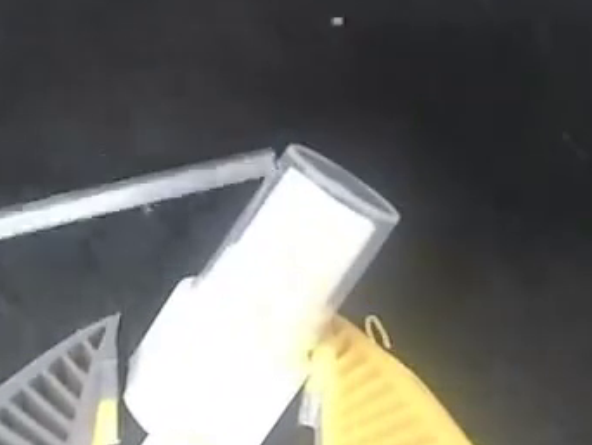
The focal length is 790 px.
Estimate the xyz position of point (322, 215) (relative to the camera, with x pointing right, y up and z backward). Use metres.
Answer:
(0.004, 0.001, -0.113)

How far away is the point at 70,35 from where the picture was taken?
139 mm

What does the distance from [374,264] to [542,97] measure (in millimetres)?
40

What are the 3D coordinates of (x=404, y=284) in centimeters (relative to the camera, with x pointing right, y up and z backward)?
(2.0, -1.2, -14.8)

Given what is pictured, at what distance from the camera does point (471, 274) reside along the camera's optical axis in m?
0.147

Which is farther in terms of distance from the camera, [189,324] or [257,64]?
[257,64]

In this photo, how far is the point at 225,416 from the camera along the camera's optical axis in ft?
0.391

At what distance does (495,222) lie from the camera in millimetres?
145

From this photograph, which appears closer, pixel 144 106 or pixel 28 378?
pixel 28 378

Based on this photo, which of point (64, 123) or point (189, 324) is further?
point (64, 123)

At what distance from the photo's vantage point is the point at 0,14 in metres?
0.139

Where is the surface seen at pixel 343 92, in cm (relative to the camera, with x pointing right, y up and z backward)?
(0.8, 2.3, -14.1)

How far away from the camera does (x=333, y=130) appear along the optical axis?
0.142m

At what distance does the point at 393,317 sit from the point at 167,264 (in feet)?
0.145

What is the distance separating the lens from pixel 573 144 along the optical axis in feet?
0.459

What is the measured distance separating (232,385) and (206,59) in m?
0.059

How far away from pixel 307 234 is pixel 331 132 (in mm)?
34

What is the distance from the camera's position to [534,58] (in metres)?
0.137

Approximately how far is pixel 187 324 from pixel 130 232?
0.038m

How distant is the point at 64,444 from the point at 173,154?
63mm

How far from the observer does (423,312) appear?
149 millimetres
